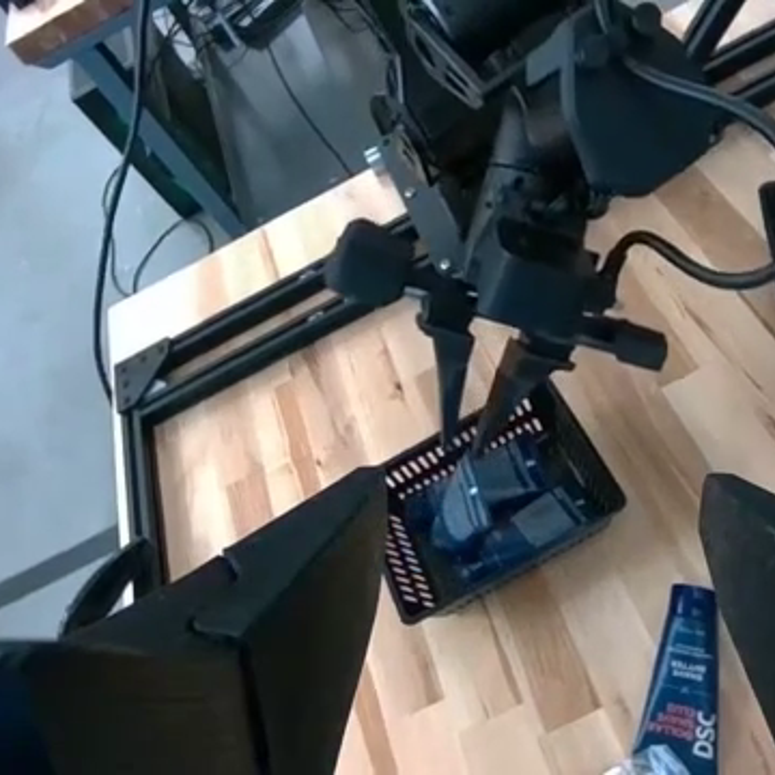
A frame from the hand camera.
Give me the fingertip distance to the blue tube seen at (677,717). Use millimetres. 340 mm
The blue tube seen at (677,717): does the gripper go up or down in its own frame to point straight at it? down
